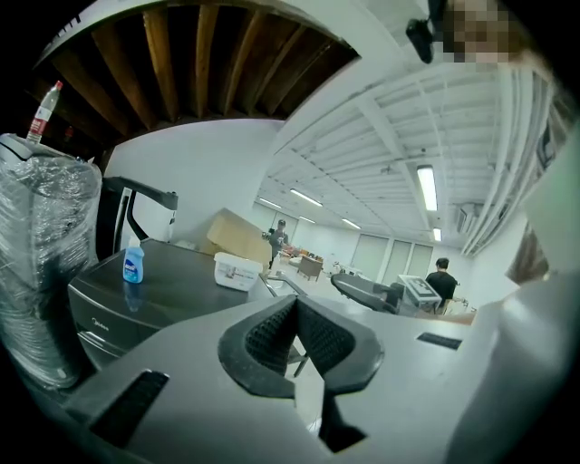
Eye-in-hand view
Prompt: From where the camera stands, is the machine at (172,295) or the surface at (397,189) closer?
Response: machine at (172,295)

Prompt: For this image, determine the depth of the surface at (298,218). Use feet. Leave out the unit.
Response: 19.4

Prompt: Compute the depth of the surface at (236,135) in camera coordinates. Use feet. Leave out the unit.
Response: 4.4

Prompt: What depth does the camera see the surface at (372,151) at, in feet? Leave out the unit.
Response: 5.6

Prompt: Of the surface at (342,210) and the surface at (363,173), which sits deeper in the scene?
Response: surface at (342,210)

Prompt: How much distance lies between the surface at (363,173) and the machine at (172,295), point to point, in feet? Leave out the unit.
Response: 9.6

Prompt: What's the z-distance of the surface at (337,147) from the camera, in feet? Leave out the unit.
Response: 6.4

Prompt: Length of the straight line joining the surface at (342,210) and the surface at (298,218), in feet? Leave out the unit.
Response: 6.5

